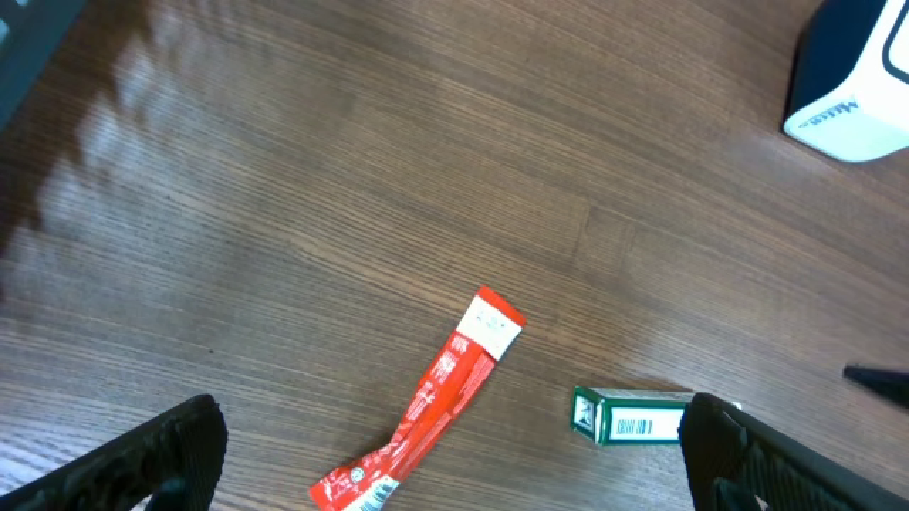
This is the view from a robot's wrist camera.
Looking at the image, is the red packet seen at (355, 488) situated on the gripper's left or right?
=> Left
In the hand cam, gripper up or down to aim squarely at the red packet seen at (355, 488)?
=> Down
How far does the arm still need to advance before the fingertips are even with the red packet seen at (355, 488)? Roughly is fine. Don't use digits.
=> Ninety millimetres
